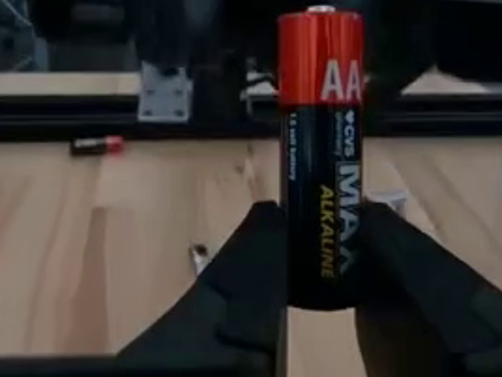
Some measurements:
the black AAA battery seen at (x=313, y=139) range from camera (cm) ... 9
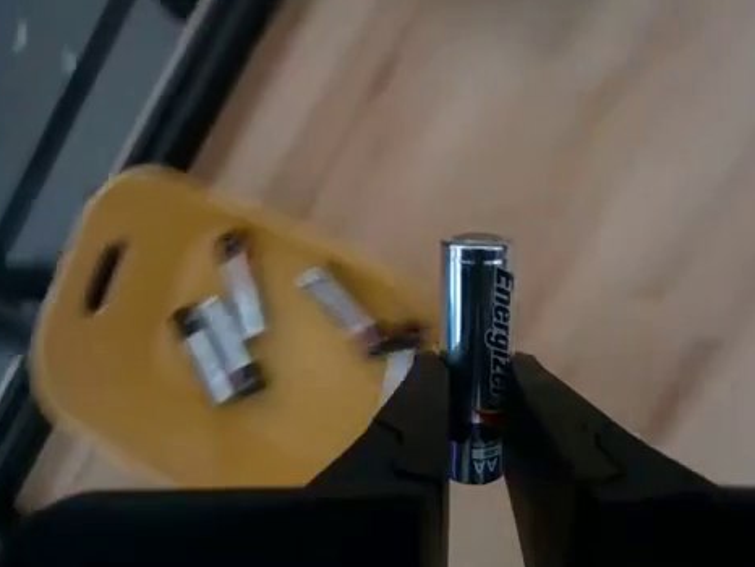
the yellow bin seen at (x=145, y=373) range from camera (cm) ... 24
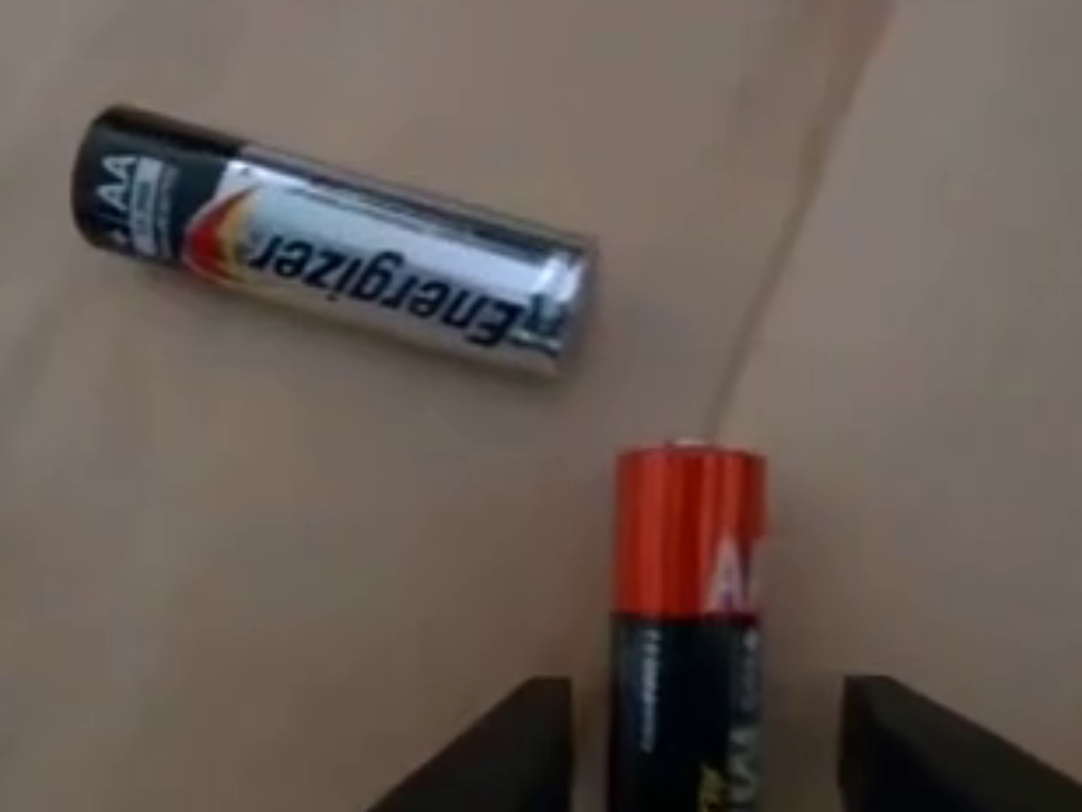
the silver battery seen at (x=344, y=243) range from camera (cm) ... 10
